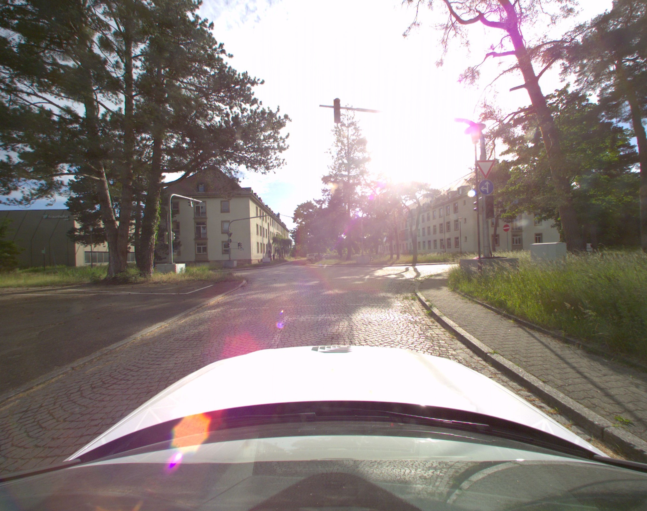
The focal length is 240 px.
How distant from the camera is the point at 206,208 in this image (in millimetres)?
41055

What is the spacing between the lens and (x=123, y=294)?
9.97 meters

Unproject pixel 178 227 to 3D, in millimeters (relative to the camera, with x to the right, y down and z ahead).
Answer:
(-25094, -4322, 40659)

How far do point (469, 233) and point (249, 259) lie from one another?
1591 inches

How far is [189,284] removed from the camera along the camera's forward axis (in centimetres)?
1291

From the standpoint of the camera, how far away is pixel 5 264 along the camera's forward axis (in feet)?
92.5

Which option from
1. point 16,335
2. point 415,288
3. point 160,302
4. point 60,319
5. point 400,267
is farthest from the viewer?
point 400,267

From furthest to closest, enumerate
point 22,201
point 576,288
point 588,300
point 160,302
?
point 22,201, point 160,302, point 576,288, point 588,300

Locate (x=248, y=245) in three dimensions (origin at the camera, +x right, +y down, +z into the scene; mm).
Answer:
(-13648, -1424, 41534)

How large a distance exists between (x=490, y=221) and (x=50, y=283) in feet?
180

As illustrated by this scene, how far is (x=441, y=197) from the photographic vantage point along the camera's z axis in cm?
2782

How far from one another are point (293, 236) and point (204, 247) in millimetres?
16990

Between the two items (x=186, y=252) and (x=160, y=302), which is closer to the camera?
(x=160, y=302)

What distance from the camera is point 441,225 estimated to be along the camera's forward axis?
5567 cm

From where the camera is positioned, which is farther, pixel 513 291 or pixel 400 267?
pixel 400 267

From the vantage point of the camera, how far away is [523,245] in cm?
4438

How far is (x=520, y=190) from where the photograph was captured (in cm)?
1981

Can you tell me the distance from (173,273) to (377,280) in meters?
14.1

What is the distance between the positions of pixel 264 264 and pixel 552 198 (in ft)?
115

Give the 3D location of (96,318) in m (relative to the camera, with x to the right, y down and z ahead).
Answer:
(-5.94, 1.64, 6.21)

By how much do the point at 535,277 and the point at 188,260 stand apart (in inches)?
1788

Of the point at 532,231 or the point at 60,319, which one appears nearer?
the point at 60,319

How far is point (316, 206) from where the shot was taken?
52595mm
